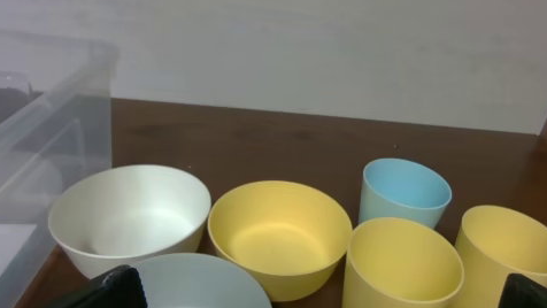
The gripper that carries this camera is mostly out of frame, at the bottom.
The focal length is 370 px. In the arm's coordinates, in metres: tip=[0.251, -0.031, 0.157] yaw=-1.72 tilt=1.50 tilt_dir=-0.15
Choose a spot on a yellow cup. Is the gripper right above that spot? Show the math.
Yellow cup: at (405, 264)
Where the gripper would land: below the image
Gap right in the image ~ 0.077 m
Gap up in the image ~ 0.144 m
Image right, in the arm's axes = (cos(yaw), sin(yaw)) = (cos(-1.72), sin(-1.72)) = (-0.149, -0.989)
Image up, in the arm's axes = (-sin(yaw), cos(yaw)) = (0.989, -0.149)
Move = gap right * image right + gap up * image up = 0.077 * (-0.149, -0.989) + 0.144 * (0.989, -0.149) = (0.131, -0.098) m
Goal = tip + move = (0.251, -0.031) + (0.131, -0.098) = (0.382, -0.129) m
Length of the move = sqrt(0.131**2 + (-0.098)**2) = 0.164 m
Lined up (within 0.02 m)? 0.164 >= 0.02, so no
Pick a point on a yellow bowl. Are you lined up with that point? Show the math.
Yellow bowl: at (279, 225)
Where the gripper would land: below the image
Gap right in the image ~ -0.023 m
Gap up in the image ~ 0.226 m
Image right, in the arm's axes = (cos(yaw), sin(yaw)) = (cos(-1.72), sin(-1.72)) = (-0.149, -0.989)
Image up, in the arm's axes = (-sin(yaw), cos(yaw)) = (0.989, -0.149)
Move = gap right * image right + gap up * image up = -0.023 * (-0.149, -0.989) + 0.226 * (0.989, -0.149) = (0.227, -0.011) m
Goal = tip + move = (0.251, -0.031) + (0.227, -0.011) = (0.478, -0.042) m
Length of the move = sqrt(0.227**2 + (-0.011)**2) = 0.227 m
Lined up (within 0.02 m)? 0.227 >= 0.02, so no
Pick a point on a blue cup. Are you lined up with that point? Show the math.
Blue cup: at (407, 191)
Where the gripper would land: below the image
Gap right in the image ~ 0.094 m
Gap up in the image ~ 0.233 m
Image right, in the arm's axes = (cos(yaw), sin(yaw)) = (cos(-1.72), sin(-1.72)) = (-0.149, -0.989)
Image up, in the arm's axes = (-sin(yaw), cos(yaw)) = (0.989, -0.149)
Move = gap right * image right + gap up * image up = 0.094 * (-0.149, -0.989) + 0.233 * (0.989, -0.149) = (0.216, -0.128) m
Goal = tip + move = (0.251, -0.031) + (0.216, -0.128) = (0.467, -0.159) m
Length of the move = sqrt(0.216**2 + (-0.128)**2) = 0.251 m
Lined up (within 0.02 m)? 0.251 >= 0.02, so no
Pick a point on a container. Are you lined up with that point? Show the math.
Container: at (129, 214)
Where the gripper would land: below the image
Gap right in the image ~ -0.162 m
Gap up in the image ~ 0.210 m
Image right, in the arm's axes = (cos(yaw), sin(yaw)) = (cos(-1.72), sin(-1.72)) = (-0.149, -0.989)
Image up, in the arm's axes = (-sin(yaw), cos(yaw)) = (0.989, -0.149)
Move = gap right * image right + gap up * image up = -0.162 * (-0.149, -0.989) + 0.210 * (0.989, -0.149) = (0.232, 0.129) m
Goal = tip + move = (0.251, -0.031) + (0.232, 0.129) = (0.483, 0.098) m
Length of the move = sqrt(0.232**2 + 0.129**2) = 0.265 m
Lined up (within 0.02 m)? 0.265 >= 0.02, so no
